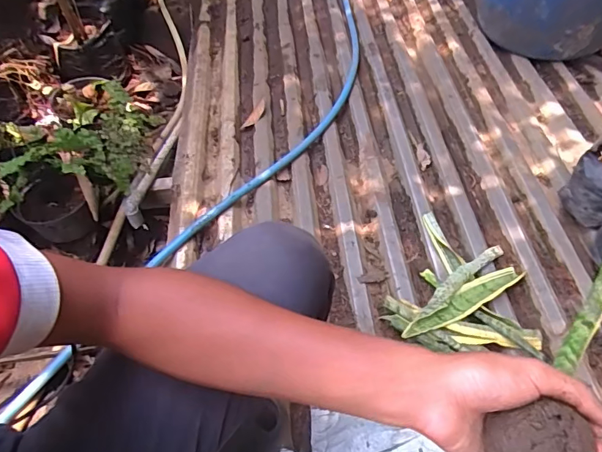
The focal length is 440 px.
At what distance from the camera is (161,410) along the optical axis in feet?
1.316

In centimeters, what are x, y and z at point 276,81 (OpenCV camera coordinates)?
(-6.5, -38.9, 117.3)

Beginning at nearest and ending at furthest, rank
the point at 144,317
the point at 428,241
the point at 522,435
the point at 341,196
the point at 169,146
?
the point at 522,435 < the point at 144,317 < the point at 428,241 < the point at 341,196 < the point at 169,146

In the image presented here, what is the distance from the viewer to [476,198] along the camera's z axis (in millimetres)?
940

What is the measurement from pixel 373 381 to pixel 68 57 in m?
1.195

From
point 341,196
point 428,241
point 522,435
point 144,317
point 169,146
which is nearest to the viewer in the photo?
point 522,435

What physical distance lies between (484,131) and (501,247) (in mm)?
326

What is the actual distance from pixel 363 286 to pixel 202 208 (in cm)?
37.6

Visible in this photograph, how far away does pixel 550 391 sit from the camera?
0.295 metres

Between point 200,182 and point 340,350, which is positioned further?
point 200,182

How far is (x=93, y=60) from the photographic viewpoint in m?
1.152

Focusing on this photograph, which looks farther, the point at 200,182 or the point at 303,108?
the point at 303,108

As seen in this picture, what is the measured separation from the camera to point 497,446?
0.962ft

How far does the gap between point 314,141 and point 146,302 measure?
2.512ft

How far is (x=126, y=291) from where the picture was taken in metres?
0.337

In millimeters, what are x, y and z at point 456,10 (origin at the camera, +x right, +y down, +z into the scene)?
(480, -666, 1328)

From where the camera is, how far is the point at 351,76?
1163 millimetres

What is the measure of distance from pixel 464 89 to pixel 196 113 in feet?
2.277

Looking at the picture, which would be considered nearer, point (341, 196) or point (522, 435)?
point (522, 435)

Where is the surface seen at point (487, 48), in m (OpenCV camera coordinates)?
(0.527, -0.502, 1.215)

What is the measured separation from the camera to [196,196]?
3.117ft

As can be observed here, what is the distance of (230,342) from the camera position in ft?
1.082

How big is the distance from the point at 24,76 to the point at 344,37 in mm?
849
